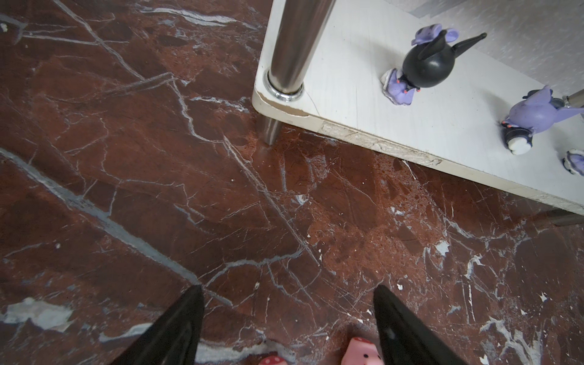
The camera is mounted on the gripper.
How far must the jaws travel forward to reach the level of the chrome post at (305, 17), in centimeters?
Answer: around 6.1 centimeters
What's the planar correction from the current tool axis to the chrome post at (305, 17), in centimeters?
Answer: right by 0.7 centimeters, up by 11.0 centimeters
